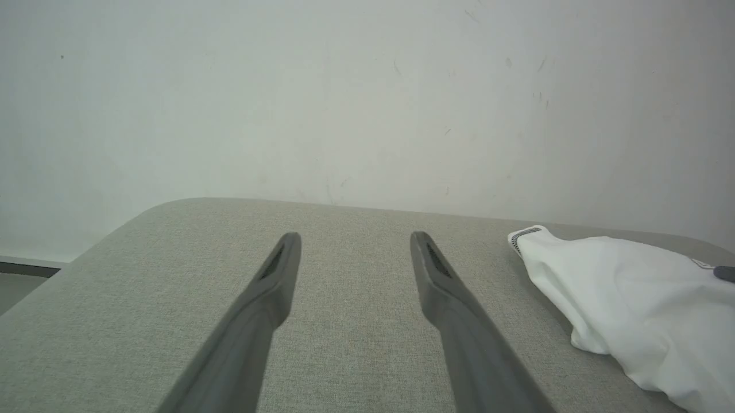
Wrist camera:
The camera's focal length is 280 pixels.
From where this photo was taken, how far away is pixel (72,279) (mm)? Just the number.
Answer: 291
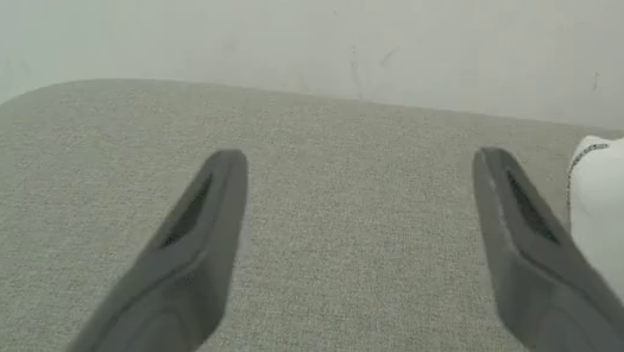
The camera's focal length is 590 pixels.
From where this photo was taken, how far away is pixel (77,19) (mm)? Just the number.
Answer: 686
